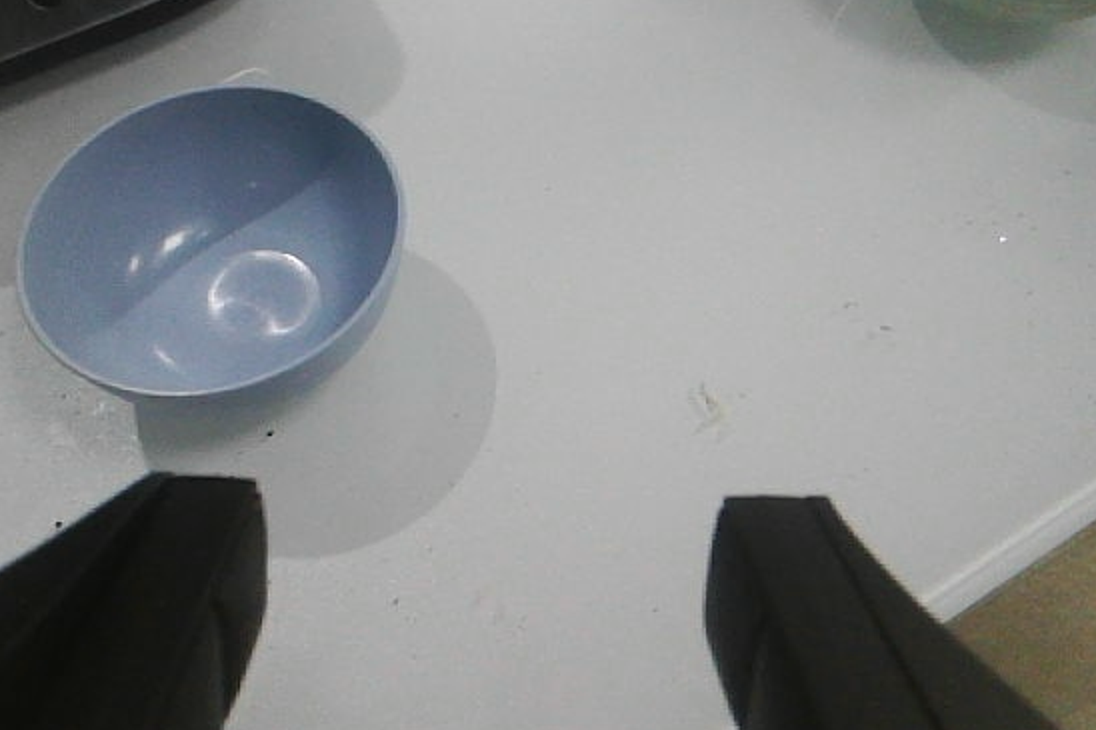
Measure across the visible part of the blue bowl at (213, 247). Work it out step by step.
Actual size: about 13.4 cm
Edges: (23, 241), (401, 241)
Size in the image = 401 - 23 = 378 px
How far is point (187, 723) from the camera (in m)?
0.08
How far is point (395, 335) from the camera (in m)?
0.39
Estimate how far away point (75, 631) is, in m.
0.08
